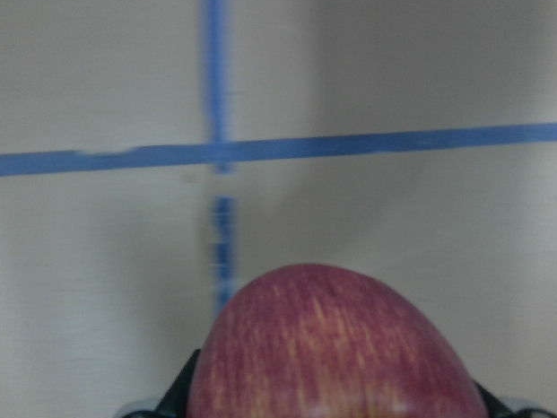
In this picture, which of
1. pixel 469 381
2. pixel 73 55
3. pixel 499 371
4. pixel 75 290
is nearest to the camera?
pixel 469 381

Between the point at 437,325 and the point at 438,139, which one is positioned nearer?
the point at 438,139

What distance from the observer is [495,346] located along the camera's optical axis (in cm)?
26.9

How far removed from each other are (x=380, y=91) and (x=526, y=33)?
8.7 cm

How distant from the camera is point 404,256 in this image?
0.803 feet

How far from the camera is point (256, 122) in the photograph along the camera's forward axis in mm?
216

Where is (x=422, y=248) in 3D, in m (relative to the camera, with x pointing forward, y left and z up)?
(0.245, -0.085, -0.024)

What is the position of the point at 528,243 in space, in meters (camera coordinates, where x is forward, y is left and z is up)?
(0.255, -0.154, -0.021)

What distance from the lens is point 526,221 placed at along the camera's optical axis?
0.251m

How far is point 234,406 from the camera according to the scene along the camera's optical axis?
107 millimetres

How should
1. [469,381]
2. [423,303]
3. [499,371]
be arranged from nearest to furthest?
[469,381] → [423,303] → [499,371]

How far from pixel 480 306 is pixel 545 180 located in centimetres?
8.6

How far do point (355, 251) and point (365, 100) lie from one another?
8.5 cm

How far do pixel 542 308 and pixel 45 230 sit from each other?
0.300m

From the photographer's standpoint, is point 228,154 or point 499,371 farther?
point 499,371

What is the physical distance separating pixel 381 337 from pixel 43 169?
18.0cm

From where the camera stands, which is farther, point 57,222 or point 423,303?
point 423,303

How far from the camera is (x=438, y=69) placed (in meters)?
0.222

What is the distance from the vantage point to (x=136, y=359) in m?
0.237

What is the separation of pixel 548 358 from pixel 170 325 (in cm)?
24.9

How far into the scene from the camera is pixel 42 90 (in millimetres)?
199

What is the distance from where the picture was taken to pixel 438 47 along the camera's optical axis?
0.720 feet

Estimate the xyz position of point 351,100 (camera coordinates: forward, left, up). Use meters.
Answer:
(0.220, -0.038, 0.058)
